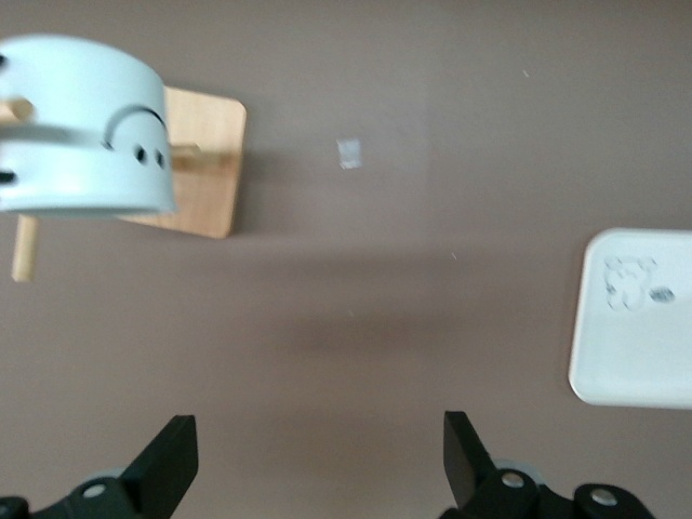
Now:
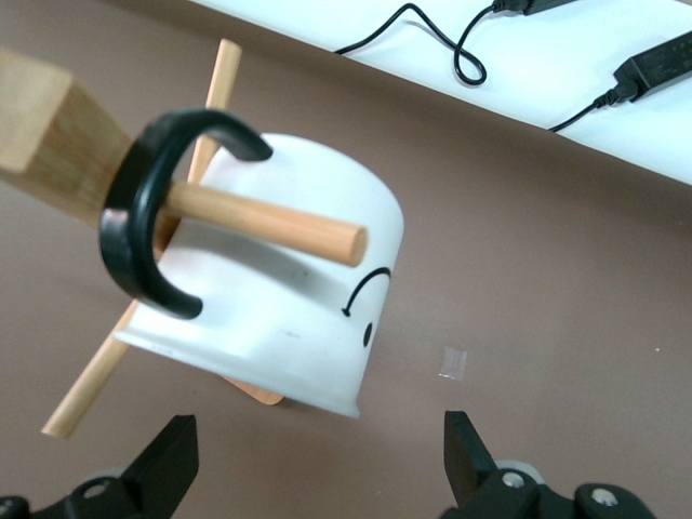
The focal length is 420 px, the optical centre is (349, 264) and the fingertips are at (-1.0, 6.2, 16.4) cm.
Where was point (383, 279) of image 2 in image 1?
[141, 116]
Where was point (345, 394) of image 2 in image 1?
[125, 191]
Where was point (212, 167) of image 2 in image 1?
out of view
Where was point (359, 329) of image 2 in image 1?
[127, 154]
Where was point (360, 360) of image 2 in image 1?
[139, 171]
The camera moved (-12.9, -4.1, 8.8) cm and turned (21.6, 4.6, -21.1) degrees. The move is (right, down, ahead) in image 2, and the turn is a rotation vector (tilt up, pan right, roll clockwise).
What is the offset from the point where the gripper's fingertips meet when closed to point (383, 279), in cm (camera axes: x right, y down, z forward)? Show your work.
In image 1: (141, 116)
Lens distortion: small
With the camera's turn undone = (141, 116) rotated by (-21.6, -4.6, 21.1) degrees = (155, 208)
Shift in x = 155 − 383 = -228 px
Pixels from centre = 155 − 349 = -194 px
Depth = (focal length × move right − pixels from centre × move ahead) ÷ shift = (420 × (-12.9) − (-194) × 8.8) ÷ (-228) = (-5418 − (-1707.2)) ÷ (-228) = -3710.8 ÷ (-228) = 16.3 cm
Right of the camera = (x − centre x) × depth ÷ focal length = (383 − 349) × 16.3 ÷ 420 = 1.3 cm
Down from the camera = (y − centre y) × depth ÷ focal length = (279 − 264) × 16.3 ÷ 420 = 0.6 cm
Offset = (right, down, depth) − fingertips = (1.3, 0.6, 16.3) − (-1.0, 6.2, 16.4) = (2.3, -5.6, -0.1) cm
Would closing now pinch that exact spot? no
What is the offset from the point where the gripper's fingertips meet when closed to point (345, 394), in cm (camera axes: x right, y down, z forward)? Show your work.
In image 1: (125, 191)
Lens distortion: small
With the camera's turn undone = (125, 191) rotated by (-21.6, -4.6, 21.1) degrees = (101, 264)
Shift in x = 101 − 345 = -244 px
Pixels from centre = 101 − 349 = -248 px
Depth = (focal length × move right − pixels from centre × move ahead) ÷ shift = (420 × (-12.9) − (-248) × 8.8) ÷ (-244) = (-5418 − (-2182.4)) ÷ (-244) = -3235.6 ÷ (-244) = 13.3 cm
Right of the camera = (x − centre x) × depth ÷ focal length = (345 − 349) × 13.3 ÷ 420 = -0.1 cm
Down from the camera = (y − centre y) × depth ÷ focal length = (394 − 264) × 13.3 ÷ 420 = 4.1 cm
Offset = (right, down, depth) − fingertips = (-0.1, 4.1, 13.3) − (-1.0, 6.2, 16.4) = (0.9, -2.1, -3.1) cm
Would closing now pinch that exact spot? no
